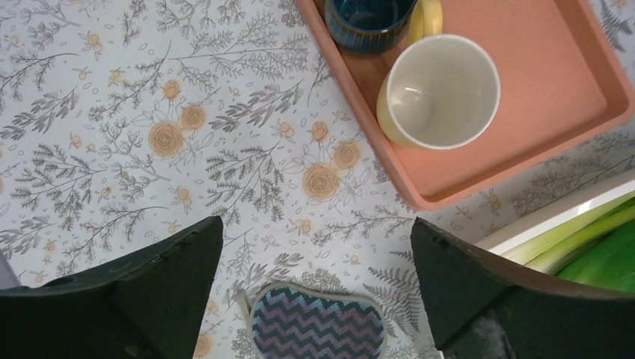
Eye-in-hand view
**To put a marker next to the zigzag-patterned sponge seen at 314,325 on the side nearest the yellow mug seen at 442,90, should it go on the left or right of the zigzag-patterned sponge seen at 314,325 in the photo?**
Right.

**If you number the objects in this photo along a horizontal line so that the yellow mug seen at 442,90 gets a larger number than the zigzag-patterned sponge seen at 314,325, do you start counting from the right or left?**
Left.

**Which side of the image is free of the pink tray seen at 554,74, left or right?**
Left.

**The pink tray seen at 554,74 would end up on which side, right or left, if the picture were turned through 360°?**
Right.

